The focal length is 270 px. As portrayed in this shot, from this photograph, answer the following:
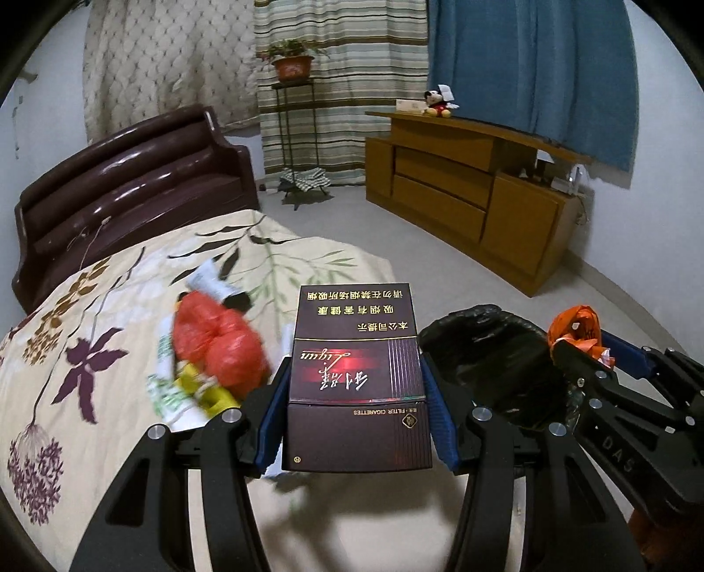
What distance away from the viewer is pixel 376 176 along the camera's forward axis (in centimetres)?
169.8

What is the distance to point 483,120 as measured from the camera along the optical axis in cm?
128.8

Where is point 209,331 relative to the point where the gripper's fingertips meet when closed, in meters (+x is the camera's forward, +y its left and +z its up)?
(0.039, 0.103, 0.010)

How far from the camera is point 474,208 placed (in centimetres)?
117.3

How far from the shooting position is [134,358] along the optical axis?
18.4 cm

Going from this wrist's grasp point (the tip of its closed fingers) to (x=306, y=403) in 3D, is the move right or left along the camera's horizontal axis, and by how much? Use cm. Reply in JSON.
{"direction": "left", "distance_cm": 1.9}

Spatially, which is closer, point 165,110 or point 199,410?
point 199,410

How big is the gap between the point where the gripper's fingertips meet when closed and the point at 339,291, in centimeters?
3.8

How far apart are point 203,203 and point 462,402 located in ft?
5.923

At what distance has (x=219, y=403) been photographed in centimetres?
14.4

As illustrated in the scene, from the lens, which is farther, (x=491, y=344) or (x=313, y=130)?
(x=313, y=130)

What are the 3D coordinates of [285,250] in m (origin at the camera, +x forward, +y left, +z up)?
(0.311, 0.083, 0.054)

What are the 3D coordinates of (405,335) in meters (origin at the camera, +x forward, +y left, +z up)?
(0.116, -0.022, -0.017)

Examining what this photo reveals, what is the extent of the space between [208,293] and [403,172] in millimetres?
1511

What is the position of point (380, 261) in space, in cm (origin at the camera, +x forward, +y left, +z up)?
(32.6, -3.0, 4.2)

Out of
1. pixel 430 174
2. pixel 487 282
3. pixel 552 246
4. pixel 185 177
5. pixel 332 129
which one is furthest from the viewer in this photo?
pixel 332 129

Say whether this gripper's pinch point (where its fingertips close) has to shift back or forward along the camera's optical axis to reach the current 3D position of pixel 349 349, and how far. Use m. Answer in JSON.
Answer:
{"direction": "back", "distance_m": 0.019}

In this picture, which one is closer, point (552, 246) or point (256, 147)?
point (552, 246)

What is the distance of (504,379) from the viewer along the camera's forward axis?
36.6cm

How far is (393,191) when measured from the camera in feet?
5.350

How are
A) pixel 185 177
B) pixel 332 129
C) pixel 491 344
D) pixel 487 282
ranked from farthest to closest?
pixel 332 129, pixel 185 177, pixel 487 282, pixel 491 344

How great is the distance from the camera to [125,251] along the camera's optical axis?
0.384 meters

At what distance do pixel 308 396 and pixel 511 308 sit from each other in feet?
3.877

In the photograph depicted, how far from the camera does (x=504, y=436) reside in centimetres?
6.3

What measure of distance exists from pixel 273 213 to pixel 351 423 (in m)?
1.968

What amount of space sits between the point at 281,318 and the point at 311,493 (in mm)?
145

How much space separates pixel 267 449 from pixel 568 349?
0.162m
